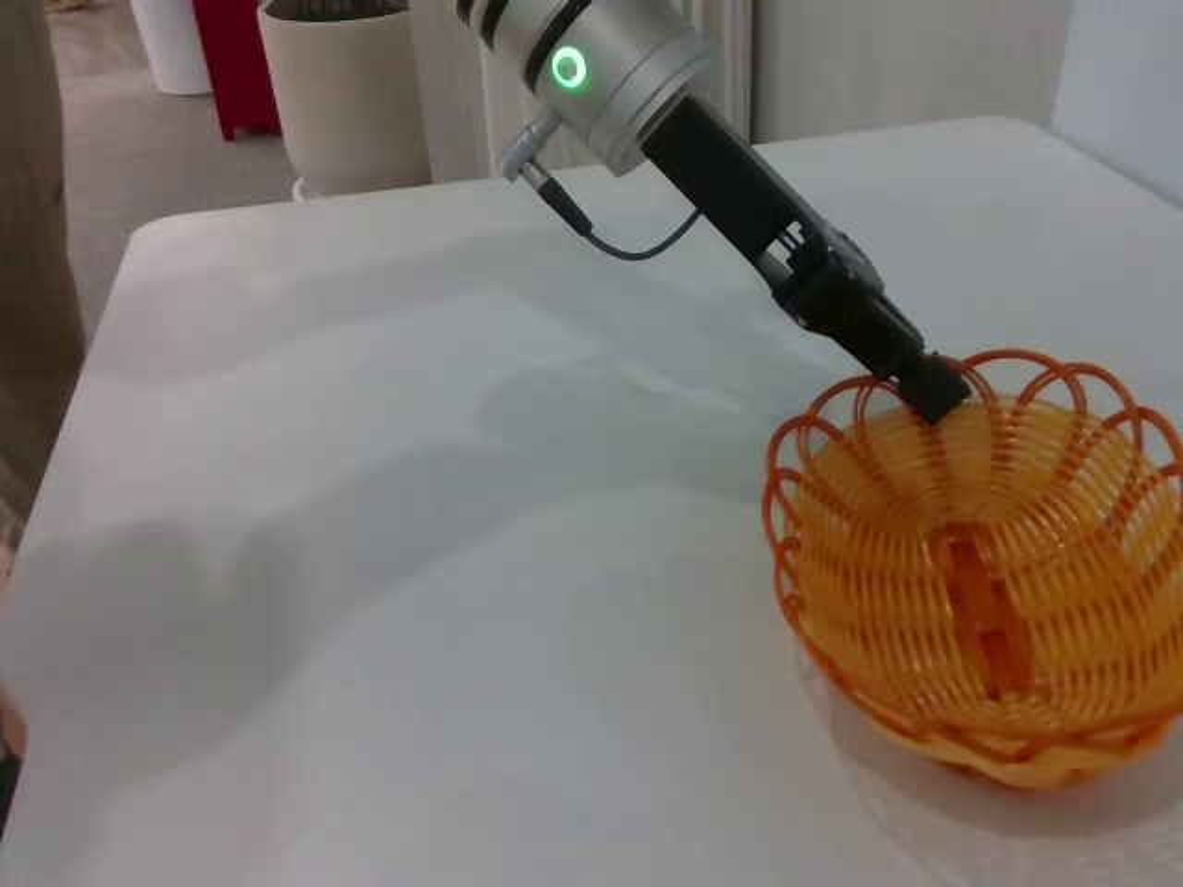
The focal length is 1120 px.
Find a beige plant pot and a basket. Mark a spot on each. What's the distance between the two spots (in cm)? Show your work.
Beige plant pot: at (342, 74), depth ≈ 172.5 cm
Basket: at (980, 568), depth ≈ 35.8 cm
Offset in the image plane ≈ 79.9 cm
Depth offset = 172.5 - 35.8 = 136.7 cm
Total distance = sqrt(offset in the image plane^2 + depth offset^2) = sqrt(79.9^2 + 136.7^2) = 158.3 cm
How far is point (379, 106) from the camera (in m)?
1.77
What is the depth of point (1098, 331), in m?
0.52
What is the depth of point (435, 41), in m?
1.64
